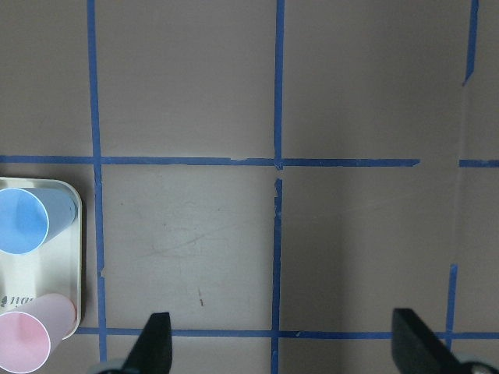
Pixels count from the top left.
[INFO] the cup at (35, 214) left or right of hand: Left.
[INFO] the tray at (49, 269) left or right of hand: Left.
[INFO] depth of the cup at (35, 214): 0.462m.
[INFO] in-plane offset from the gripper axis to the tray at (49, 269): 0.293m to the left, 0.091m down.
